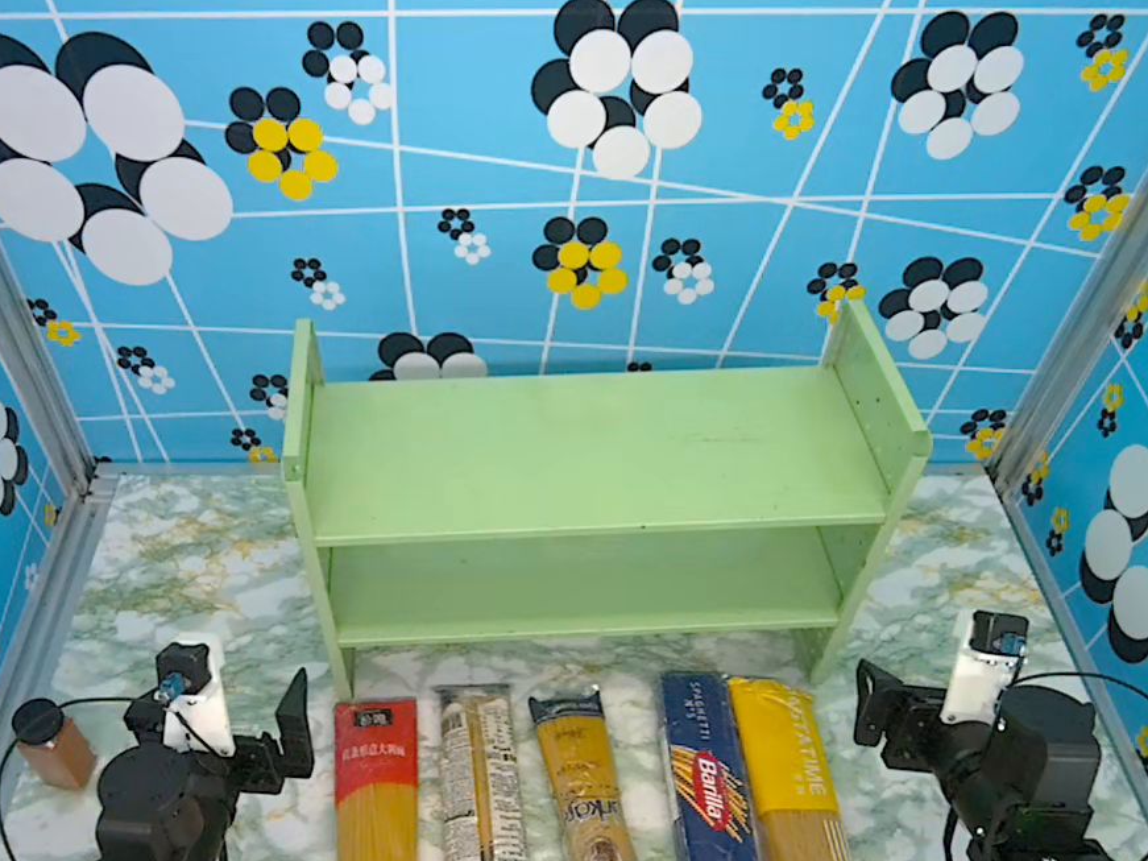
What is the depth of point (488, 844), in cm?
88.3
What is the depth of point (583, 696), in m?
0.990
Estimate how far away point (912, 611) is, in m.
1.086
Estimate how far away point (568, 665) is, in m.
1.048
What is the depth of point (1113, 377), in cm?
106.6
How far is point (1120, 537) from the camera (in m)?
1.049
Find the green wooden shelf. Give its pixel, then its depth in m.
(513, 518), 0.809 m
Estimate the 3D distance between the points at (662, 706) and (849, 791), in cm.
19.6
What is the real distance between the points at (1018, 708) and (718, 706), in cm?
35.1
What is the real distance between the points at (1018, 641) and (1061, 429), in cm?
57.6
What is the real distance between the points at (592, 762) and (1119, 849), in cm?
50.0
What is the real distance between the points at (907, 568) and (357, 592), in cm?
64.3
